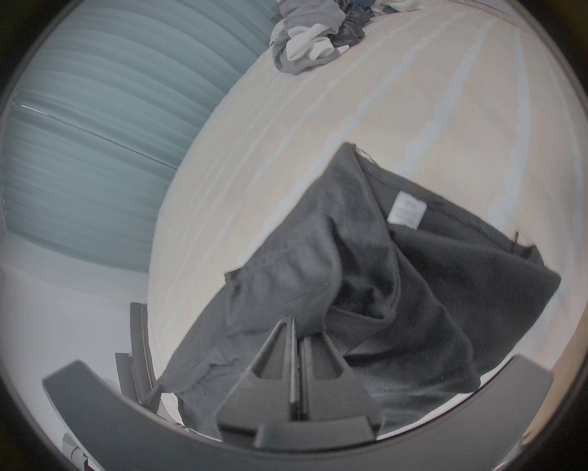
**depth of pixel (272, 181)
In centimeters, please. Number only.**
19.0

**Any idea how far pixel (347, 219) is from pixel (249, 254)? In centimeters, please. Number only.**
12.1

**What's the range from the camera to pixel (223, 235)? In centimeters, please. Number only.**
23.2

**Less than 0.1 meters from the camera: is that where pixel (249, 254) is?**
no

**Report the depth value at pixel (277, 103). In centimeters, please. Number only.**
24.8

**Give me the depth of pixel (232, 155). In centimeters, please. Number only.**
30.1

